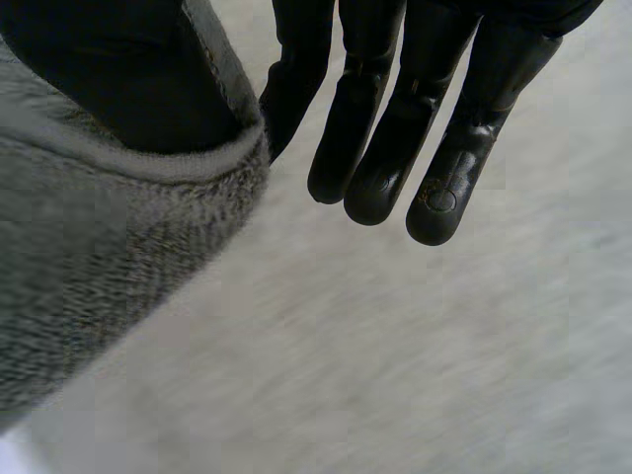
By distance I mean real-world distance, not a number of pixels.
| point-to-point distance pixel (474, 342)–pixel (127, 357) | 48.3 cm |
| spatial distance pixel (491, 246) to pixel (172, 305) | 46.0 cm |
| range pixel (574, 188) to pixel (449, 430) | 39.6 cm |
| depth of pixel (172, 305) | 53.7 cm |
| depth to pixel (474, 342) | 54.9 cm |
